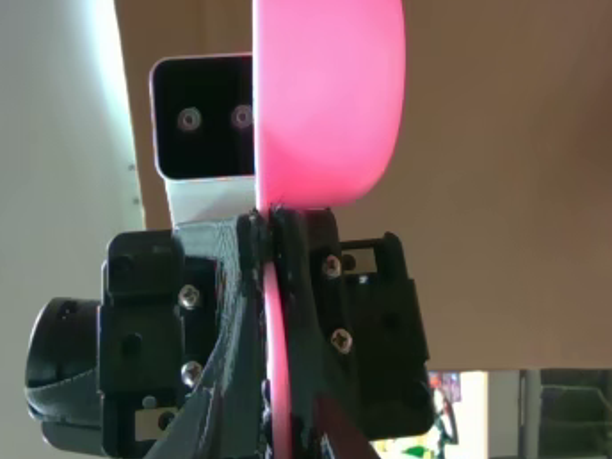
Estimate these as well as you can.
Depth-wise, the surface at (472, 193) exceeds the surface at (290, 185) by 770 mm.
The camera is separated from the surface at (321, 200) by 130 mm.
Comparing the surface at (228, 86) with the surface at (456, 32), the object at greater depth is the surface at (456, 32).
The difference in camera distance, the surface at (91, 38) minus the surface at (539, 363), is 1113 mm.
